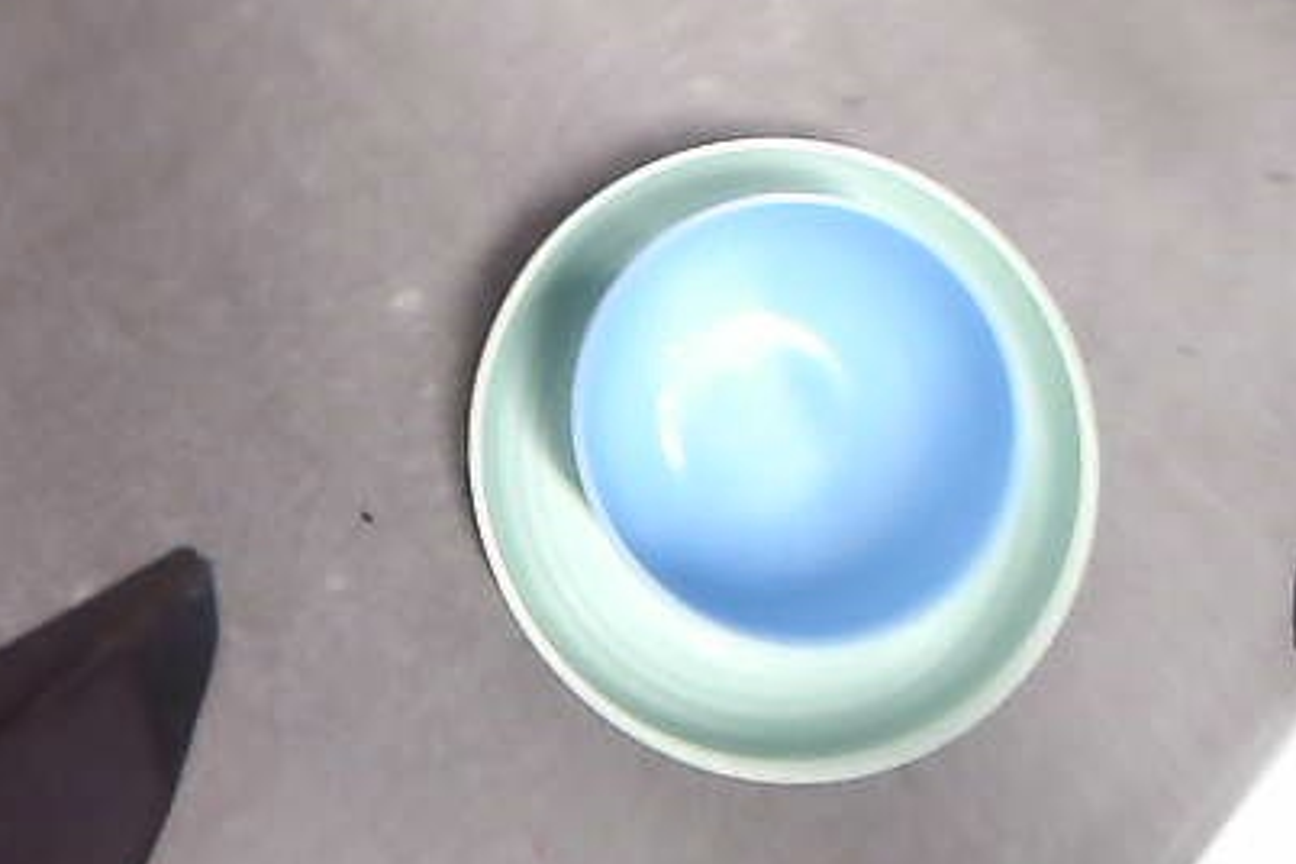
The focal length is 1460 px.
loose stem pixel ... Not found
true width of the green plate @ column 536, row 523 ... 20.0cm
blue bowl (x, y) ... column 794, row 411
